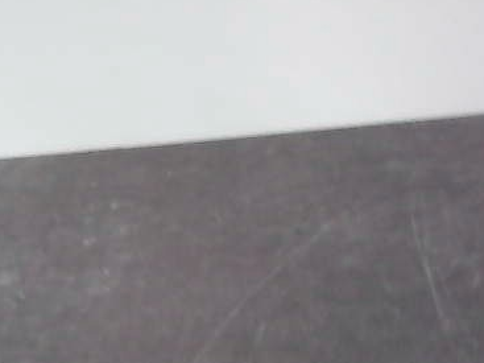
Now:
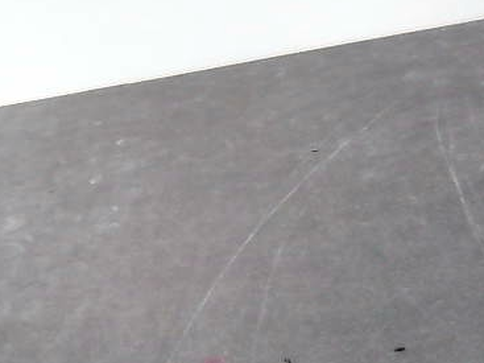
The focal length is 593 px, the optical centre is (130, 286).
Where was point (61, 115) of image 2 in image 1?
[58, 173]
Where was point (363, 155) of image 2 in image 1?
[343, 240]
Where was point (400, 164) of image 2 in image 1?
[377, 252]
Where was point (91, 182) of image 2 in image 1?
[85, 244]
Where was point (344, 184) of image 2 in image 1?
[325, 267]
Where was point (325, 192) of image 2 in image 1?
[306, 273]
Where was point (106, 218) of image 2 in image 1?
[97, 281]
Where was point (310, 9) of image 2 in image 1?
[300, 94]
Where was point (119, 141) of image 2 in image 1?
[113, 205]
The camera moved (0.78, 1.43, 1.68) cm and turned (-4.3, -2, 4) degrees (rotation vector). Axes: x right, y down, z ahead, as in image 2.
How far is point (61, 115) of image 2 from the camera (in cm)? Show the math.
Match in image 1: (58, 173)
Lens distortion: small
With the camera's turn undone = (58, 173) rotated by (4.3, 2, -4) degrees = (69, 131)
Shift in y = 131 − 115 = 16 px
Pixels from centre = 131 − 286 = -155 px
Depth = (focal length × move down − pixels from centre × move ahead) ÷ shift = (593 × 1.43 − (-155) × 1.68) ÷ 16 = (847.99 − (-260.4)) ÷ 16 = 1108.39 ÷ 16 = 69.3 cm
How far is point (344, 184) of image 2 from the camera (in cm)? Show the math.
Match in image 1: (325, 267)
Lens distortion: small
With the camera's turn undone = (325, 267) rotated by (4.3, 2, -4) degrees = (346, 207)
Shift in y = 207 − 184 = 23 px
Pixels from centre = 207 − 286 = -79 px
Depth = (focal length × move down − pixels from centre × move ahead) ÷ shift = (593 × 1.43 − (-79) × 1.68) ÷ 23 = (847.99 − (-132.72)) ÷ 23 = 980.71 ÷ 23 = 42.6 cm
